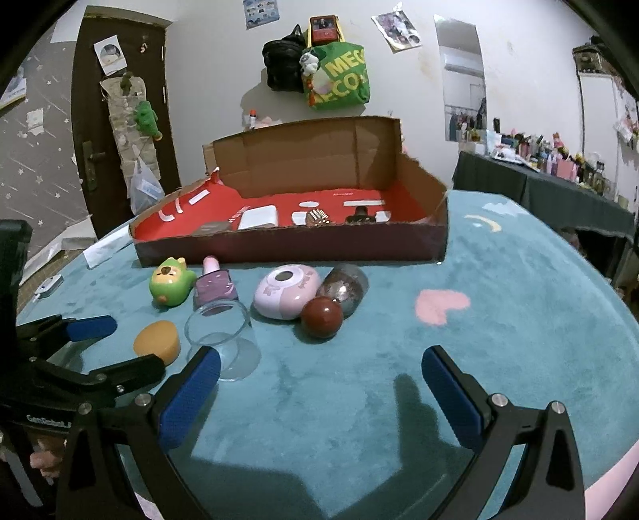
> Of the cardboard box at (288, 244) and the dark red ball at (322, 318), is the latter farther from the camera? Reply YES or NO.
NO.
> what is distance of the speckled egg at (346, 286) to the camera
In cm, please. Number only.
16.0
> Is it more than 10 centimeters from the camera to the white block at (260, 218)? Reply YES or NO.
YES.
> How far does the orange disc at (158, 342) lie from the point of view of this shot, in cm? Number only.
13.4
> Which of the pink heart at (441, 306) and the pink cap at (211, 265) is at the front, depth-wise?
pink heart
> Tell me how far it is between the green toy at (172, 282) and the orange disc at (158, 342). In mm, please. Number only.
65
